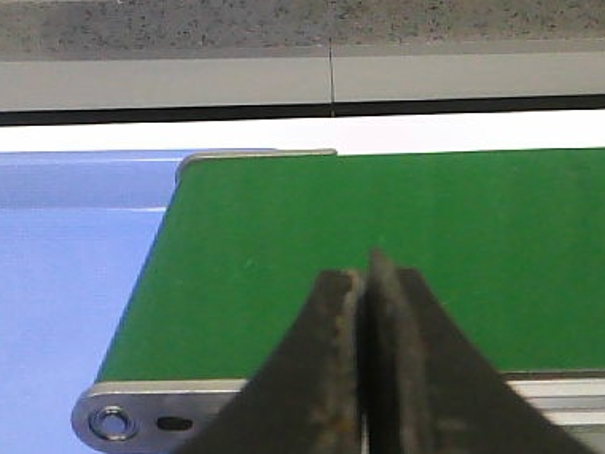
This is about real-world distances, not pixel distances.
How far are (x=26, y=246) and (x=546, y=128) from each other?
1.110 ft

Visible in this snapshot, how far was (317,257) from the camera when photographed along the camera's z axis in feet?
1.056

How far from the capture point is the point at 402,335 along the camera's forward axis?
96mm

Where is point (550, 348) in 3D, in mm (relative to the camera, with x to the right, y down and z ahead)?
(84, 41, 268)

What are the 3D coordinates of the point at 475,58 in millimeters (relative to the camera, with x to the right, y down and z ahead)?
(126, -122, 553)

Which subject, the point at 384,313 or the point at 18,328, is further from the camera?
the point at 18,328

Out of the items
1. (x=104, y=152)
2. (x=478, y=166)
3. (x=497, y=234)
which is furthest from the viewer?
(x=104, y=152)

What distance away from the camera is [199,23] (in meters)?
0.550

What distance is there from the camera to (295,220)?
0.346m

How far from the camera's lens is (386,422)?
100mm

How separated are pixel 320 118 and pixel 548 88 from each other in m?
0.172

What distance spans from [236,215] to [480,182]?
113 millimetres

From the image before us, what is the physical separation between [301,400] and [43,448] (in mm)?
288

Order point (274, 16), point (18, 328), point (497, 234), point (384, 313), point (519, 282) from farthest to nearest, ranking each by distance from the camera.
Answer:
1. point (274, 16)
2. point (18, 328)
3. point (497, 234)
4. point (519, 282)
5. point (384, 313)

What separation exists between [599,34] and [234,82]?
0.268 metres

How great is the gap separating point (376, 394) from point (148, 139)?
484 mm

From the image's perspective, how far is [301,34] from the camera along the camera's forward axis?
54.8cm

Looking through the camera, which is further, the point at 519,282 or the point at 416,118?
the point at 416,118

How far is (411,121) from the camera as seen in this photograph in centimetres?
55.4

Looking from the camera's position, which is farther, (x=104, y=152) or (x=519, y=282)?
(x=104, y=152)

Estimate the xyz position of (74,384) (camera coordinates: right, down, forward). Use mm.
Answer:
(-101, 69, 369)

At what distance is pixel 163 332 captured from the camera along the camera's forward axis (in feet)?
0.955

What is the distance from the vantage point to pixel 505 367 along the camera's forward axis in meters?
0.262
